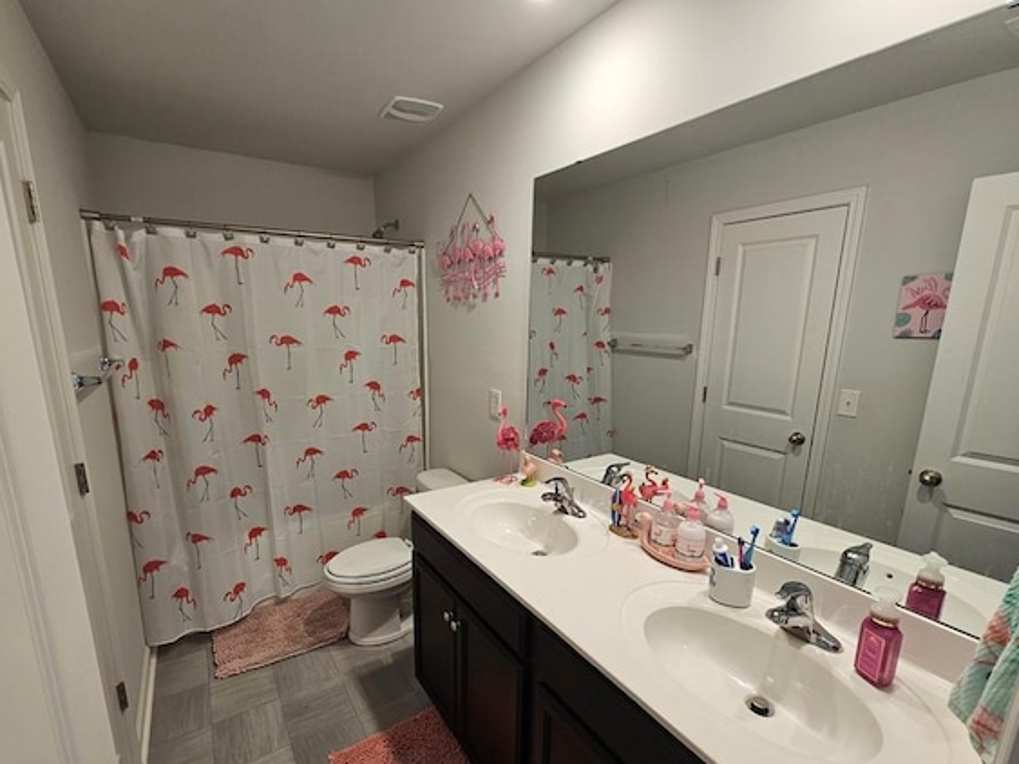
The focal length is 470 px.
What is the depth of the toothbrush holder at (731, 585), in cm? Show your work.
Opposite edges: (708, 581), (753, 590)
Physical size ≈ 10.2 cm
Size in the image = √((753 - 708)² + (590 - 581)²) = 46 px
Depth = focal length × physical size / size in the image = 470 × 10.2 / 46 = 104.2 cm
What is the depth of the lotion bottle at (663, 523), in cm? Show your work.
Opposite edges: (670, 494), (661, 546)
Physical size ≈ 14.5 cm
Size in the image = √((670 - 661)² + (546 - 494)²) = 53 px
Depth = focal length × physical size / size in the image = 470 × 14.5 / 53 = 128.6 cm
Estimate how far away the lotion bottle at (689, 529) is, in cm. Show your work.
Opposite edges: (692, 503), (689, 562)
Physical size ≈ 15.0 cm
Size in the image = √((692 - 689)² + (562 - 503)²) = 59 px
Depth = focal length × physical size / size in the image = 470 × 15.0 / 59 = 119.5 cm
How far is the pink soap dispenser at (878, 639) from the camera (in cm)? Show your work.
Opposite edges: (887, 590), (872, 685)
Physical size ≈ 16.9 cm
Size in the image = √((887 - 872)² + (685 - 590)²) = 96 px
Depth = focal length × physical size / size in the image = 470 × 16.9 / 96 = 82.7 cm
